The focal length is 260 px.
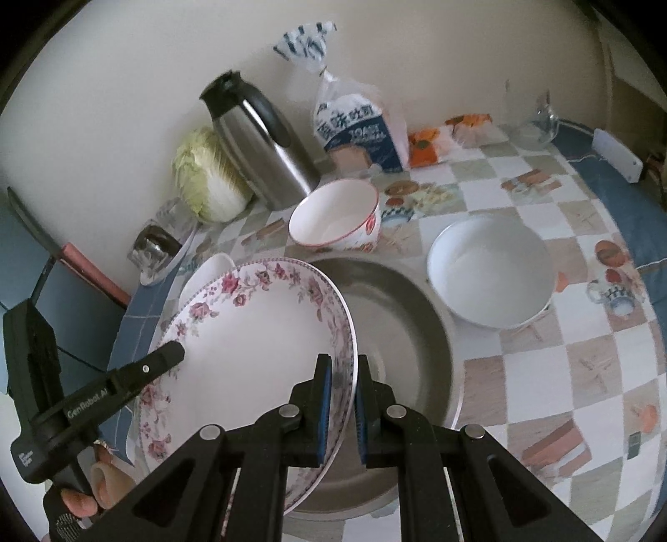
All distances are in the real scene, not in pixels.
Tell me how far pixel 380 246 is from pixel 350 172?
0.170m

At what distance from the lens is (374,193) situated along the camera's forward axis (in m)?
0.273

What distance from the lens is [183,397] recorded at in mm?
166

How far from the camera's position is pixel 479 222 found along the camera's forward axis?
209mm

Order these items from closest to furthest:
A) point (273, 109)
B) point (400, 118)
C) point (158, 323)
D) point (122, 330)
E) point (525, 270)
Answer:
point (525, 270) → point (273, 109) → point (400, 118) → point (158, 323) → point (122, 330)

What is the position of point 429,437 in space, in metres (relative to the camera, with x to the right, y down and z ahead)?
(0.027, 0.042, 0.062)

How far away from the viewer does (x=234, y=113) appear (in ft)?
1.011

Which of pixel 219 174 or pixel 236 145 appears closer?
pixel 236 145

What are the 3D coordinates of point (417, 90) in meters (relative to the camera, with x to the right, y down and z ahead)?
(0.150, -0.383, 0.351)

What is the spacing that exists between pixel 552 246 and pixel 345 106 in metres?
0.323

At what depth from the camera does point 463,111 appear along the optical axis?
0.365 metres

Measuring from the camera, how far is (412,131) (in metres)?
0.428

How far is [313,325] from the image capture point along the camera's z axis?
0.525 ft

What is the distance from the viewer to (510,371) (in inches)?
7.00

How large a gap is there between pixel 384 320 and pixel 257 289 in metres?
0.111

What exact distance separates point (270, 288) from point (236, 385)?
7.6 centimetres

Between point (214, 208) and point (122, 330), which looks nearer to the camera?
point (214, 208)
